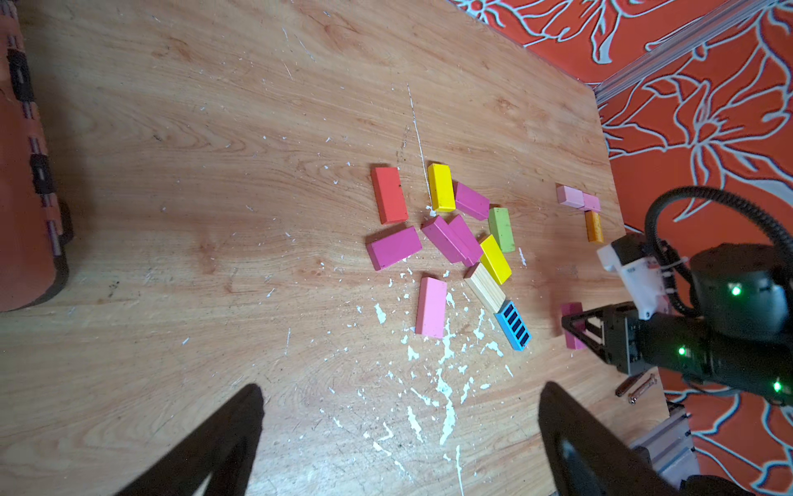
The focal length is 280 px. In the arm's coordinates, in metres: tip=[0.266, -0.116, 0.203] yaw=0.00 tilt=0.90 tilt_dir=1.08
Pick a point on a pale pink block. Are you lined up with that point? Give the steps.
Pale pink block: pixel (430, 319)
Where the gripper would land, going straight down: (296, 356)
Error right in the image ≈ 0.135 m
Error up in the image ≈ 0.031 m
Image right, in the arm's axes = (cos(yaw), sin(yaw)) = (cos(0.00), sin(0.00)) = (1.000, 0.000)
Image up, in the arm's axes = (-sin(yaw), cos(yaw)) = (0.000, 1.000)
Move = error right × image right + error up × image up = 0.135 × (1.000, 0.000) + 0.031 × (0.000, 1.000) = (0.135, 0.031) m
Goal = tip + move = (0.266, -0.116) + (0.135, 0.031) = (0.401, -0.085) m
Distance to move = √(0.135² + 0.031²) = 0.139 m
Lined up (within 0.02 m)? 0.139 ≥ 0.02, so no
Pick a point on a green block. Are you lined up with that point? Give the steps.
Green block: pixel (499, 214)
Where the gripper would land, going straight down: (296, 356)
Error right in the image ≈ 0.258 m
Error up in the image ≈ 0.168 m
Image right, in the arm's axes = (cos(yaw), sin(yaw)) = (cos(0.00), sin(0.00)) = (1.000, 0.000)
Image up, in the arm's axes = (-sin(yaw), cos(yaw)) = (0.000, 1.000)
Move = error right × image right + error up × image up = 0.258 × (1.000, 0.000) + 0.168 × (0.000, 1.000) = (0.258, 0.168) m
Goal = tip + move = (0.266, -0.116) + (0.258, 0.168) = (0.524, 0.052) m
Distance to move = √(0.258² + 0.168²) = 0.308 m
Lined up (within 0.02 m)? 0.308 ≥ 0.02, so no
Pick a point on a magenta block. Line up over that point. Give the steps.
Magenta block: pixel (400, 245)
Where the gripper would land, going straight down: (296, 356)
Error right in the image ≈ 0.095 m
Error up in the image ≈ 0.104 m
Image right, in the arm's axes = (cos(yaw), sin(yaw)) = (cos(0.00), sin(0.00)) = (1.000, 0.000)
Image up, in the arm's axes = (-sin(yaw), cos(yaw)) = (0.000, 1.000)
Move = error right × image right + error up × image up = 0.095 × (1.000, 0.000) + 0.104 × (0.000, 1.000) = (0.095, 0.104) m
Goal = tip + move = (0.266, -0.116) + (0.095, 0.104) = (0.361, -0.012) m
Distance to move = √(0.095² + 0.104²) = 0.141 m
Lined up to begin with (within 0.02 m)? 0.141 ≥ 0.02, so no
